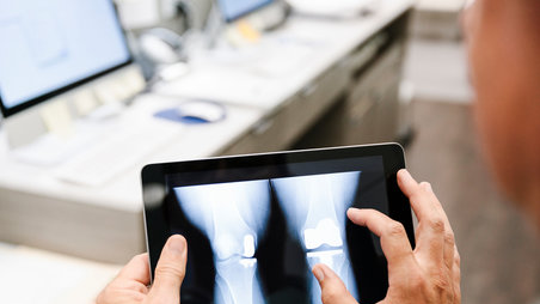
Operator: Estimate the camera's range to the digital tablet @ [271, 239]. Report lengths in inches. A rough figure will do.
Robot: 33 in.
